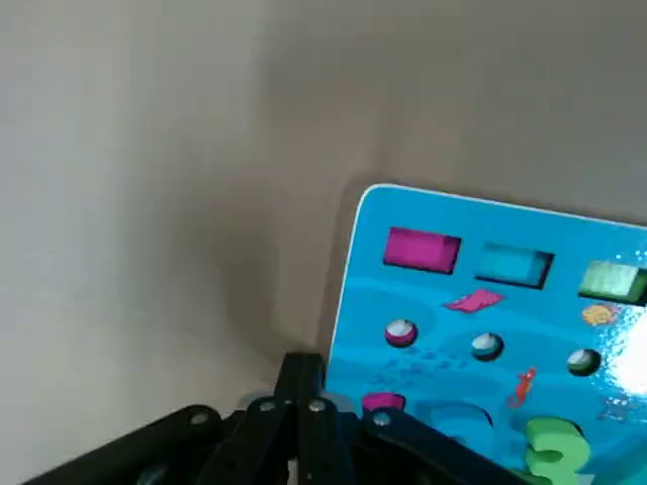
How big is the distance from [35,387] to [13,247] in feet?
0.208

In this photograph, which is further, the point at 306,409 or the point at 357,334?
the point at 357,334

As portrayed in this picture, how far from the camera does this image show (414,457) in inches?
3.48

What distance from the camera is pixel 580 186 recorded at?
13.0 centimetres

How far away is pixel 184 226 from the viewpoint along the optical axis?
5.53 inches

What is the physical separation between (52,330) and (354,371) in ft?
0.401

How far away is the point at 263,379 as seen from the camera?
0.159m

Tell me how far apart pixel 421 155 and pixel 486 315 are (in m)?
0.062

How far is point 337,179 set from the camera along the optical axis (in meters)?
0.133

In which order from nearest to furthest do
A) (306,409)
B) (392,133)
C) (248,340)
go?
(306,409)
(392,133)
(248,340)

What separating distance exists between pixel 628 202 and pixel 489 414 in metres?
0.092

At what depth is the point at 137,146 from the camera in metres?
0.133

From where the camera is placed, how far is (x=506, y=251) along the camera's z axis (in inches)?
5.30

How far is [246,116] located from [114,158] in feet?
0.159

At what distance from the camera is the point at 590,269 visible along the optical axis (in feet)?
0.447

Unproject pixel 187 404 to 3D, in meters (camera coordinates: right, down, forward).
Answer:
(-0.058, 0.066, 0.164)

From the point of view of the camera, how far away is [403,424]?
100 millimetres

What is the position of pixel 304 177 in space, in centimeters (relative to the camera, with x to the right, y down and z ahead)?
(-0.7, -2.4, 13.3)

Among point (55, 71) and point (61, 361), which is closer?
point (55, 71)

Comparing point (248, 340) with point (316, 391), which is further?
point (248, 340)

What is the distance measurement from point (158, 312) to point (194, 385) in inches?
1.37

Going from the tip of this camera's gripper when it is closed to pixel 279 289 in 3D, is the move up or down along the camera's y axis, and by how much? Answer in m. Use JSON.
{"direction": "up", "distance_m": 0.035}

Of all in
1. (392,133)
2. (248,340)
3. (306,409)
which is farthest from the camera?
(248,340)

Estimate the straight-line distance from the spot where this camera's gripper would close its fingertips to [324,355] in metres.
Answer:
0.012

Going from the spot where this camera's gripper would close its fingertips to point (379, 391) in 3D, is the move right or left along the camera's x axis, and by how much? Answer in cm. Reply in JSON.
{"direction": "right", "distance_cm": 2.9}

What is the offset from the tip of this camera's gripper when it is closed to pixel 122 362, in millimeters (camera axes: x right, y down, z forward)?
(-75, -4, 4)

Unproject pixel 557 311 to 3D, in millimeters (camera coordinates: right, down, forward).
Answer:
(83, 23, 139)
